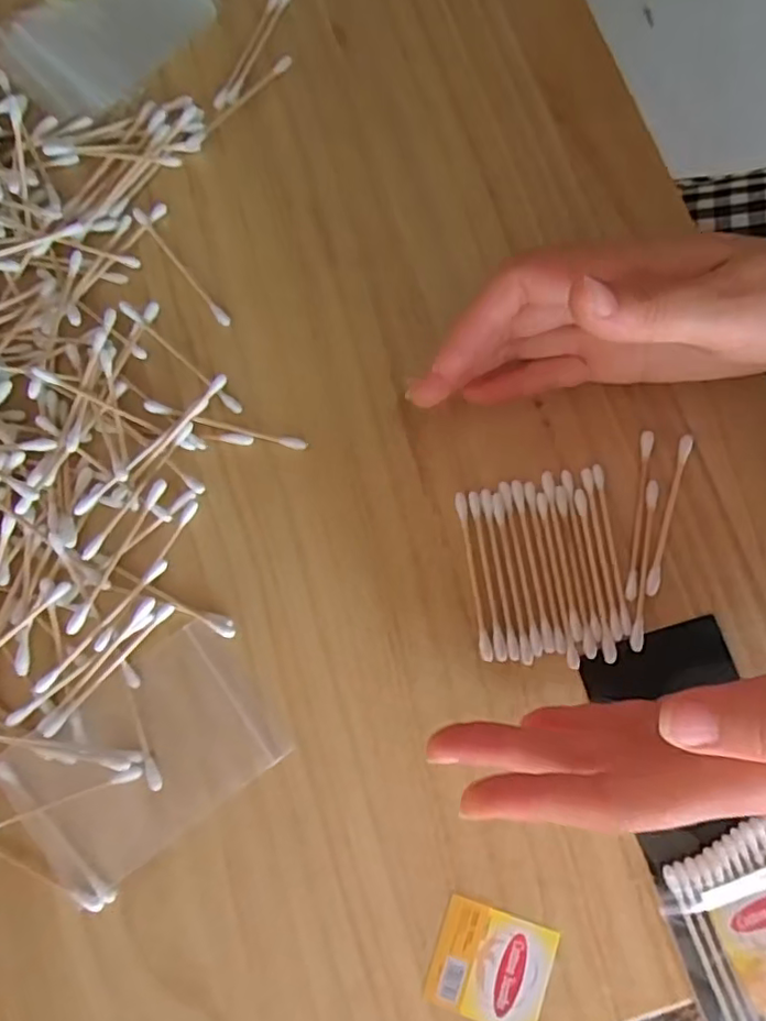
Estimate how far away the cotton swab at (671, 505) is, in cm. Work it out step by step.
Opposite edges: (688, 434), (649, 598)
Real size ≈ 7.0 cm
Size in the image = √((688 − 649)² + (598 − 434)²) = 169 px
Focal length ≈ 660 px
Distance from the camera = focal length × real size ÷ size in the image = 660 × 7.0 ÷ 169 = 27.3 cm
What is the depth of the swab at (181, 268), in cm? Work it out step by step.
Opposite edges: (137, 207), (230, 323)
Real size ≈ 6.9 cm
Size in the image = √((230 − 137)² + (323 − 207)²) = 149 px
Distance from the camera = focal length × real size ÷ size in the image = 660 × 6.9 ÷ 149 = 30.6 cm
